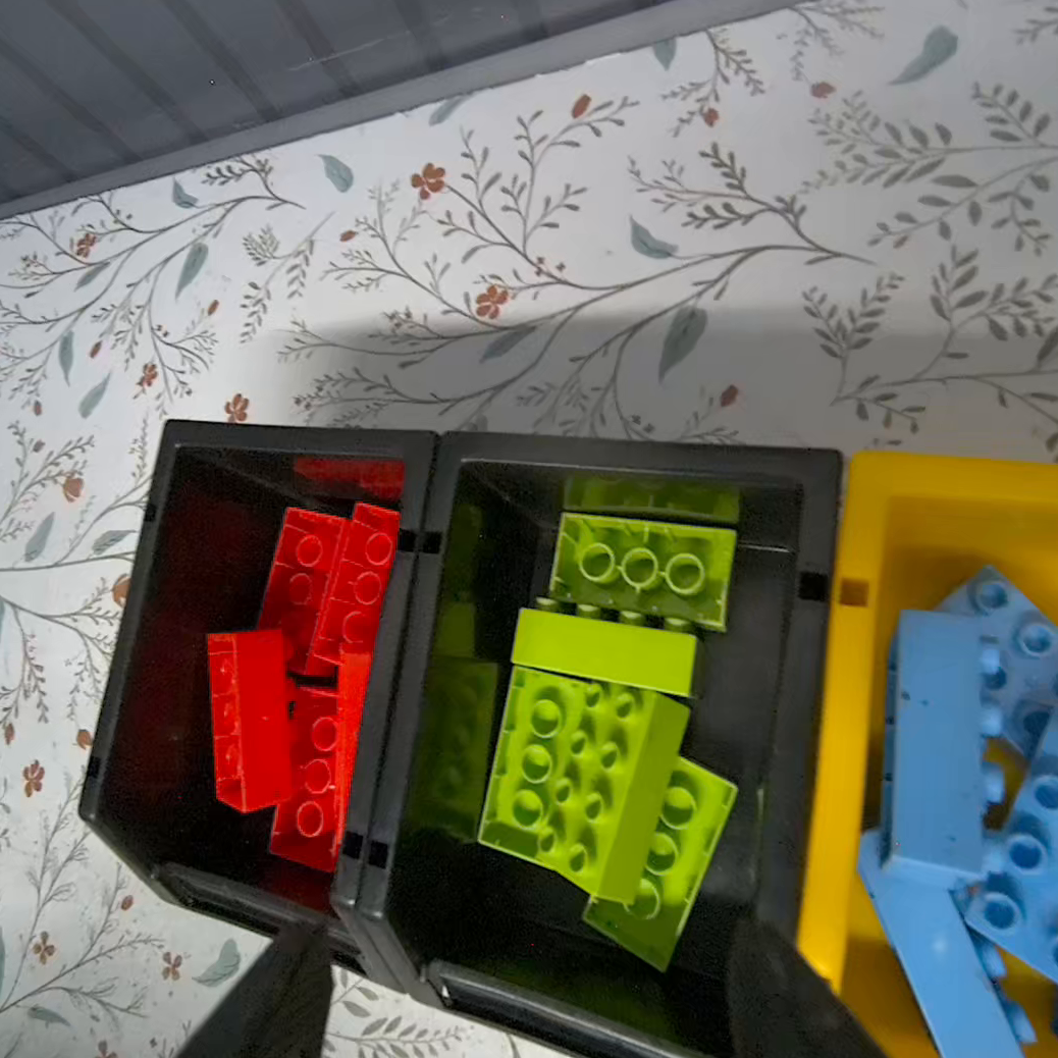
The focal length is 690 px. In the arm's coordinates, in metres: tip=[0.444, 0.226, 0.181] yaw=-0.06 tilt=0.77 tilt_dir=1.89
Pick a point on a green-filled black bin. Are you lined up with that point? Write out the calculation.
Green-filled black bin: pixel (637, 455)
Going straight down, the gripper lands at: (692, 839)
Offset right in the picture ≈ -0.001 m
Offset up in the picture ≈ 0.104 m
Picture right, in the arm's axes = (cos(yaw), sin(yaw)) = (cos(-0.06), sin(-0.06)) = (0.998, -0.060)
Picture up, in the arm's axes = (-sin(yaw), cos(yaw)) = (0.060, 0.998)
Move = offset right × picture right + offset up × picture up = -0.001 × (0.998, -0.060) + 0.104 × (0.060, 0.998) = (0.005, 0.104) m
New position = tip + move = (0.444, 0.226) + (0.005, 0.104) = (0.449, 0.330) m
Length of the move = √(0.005² + 0.104²) = 0.104 m
Lined up (within 0.02 m)? 0.104 ≥ 0.02, so no
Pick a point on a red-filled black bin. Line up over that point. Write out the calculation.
Red-filled black bin: pixel (286, 440)
Going straight down, the gripper lands at: (692, 839)
Offset right in the picture ≈ -0.126 m
Offset up in the picture ≈ 0.125 m
Picture right, in the arm's axes = (cos(yaw), sin(yaw)) = (cos(-0.06), sin(-0.06)) = (0.998, -0.060)
Picture up, in the arm's axes = (-sin(yaw), cos(yaw)) = (0.060, 0.998)
Move = offset right × picture right + offset up × picture up = -0.126 × (0.998, -0.060) + 0.125 × (0.060, 0.998) = (-0.118, 0.132) m
New position = tip + move = (0.444, 0.226) + (-0.118, 0.132) = (0.326, 0.358) m
Length of the move = √((-0.118)² + 0.132²) = 0.177 m
Lined up to begin with (within 0.02 m)? 0.177 ≥ 0.02, so no
